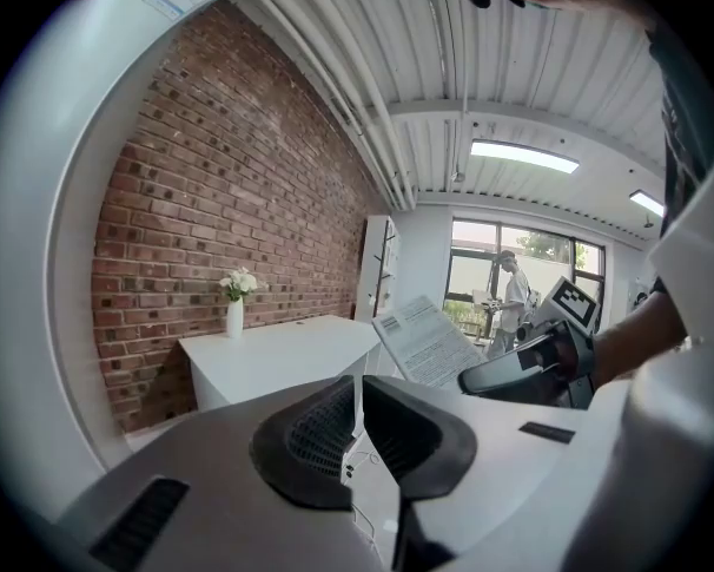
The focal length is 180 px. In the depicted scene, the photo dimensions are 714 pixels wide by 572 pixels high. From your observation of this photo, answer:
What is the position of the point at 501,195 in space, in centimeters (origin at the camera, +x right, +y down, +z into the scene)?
(245.2, -156.8, 236.1)

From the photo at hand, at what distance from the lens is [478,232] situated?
2903 millimetres

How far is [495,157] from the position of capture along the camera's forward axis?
1619 millimetres

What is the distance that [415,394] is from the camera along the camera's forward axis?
72mm

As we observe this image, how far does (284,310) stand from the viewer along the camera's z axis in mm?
1125

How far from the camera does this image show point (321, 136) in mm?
1141

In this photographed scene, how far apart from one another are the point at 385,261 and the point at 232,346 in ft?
5.713

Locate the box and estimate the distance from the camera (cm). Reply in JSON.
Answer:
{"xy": [427, 341], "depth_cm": 19.1}

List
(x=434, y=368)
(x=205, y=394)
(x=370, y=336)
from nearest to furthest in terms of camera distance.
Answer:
(x=434, y=368), (x=205, y=394), (x=370, y=336)

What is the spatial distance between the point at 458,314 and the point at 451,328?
3.295 m

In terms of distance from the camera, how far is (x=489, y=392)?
0.130 metres

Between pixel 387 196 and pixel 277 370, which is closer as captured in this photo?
pixel 277 370

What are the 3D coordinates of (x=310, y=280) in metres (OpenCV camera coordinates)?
(-0.358, -0.046, 1.344)

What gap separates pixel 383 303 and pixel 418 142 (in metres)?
2.155

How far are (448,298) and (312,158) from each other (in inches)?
118.01

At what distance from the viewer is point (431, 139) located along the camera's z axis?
1.692m

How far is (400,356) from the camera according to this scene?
7.36 inches

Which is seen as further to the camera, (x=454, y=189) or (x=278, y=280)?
(x=454, y=189)
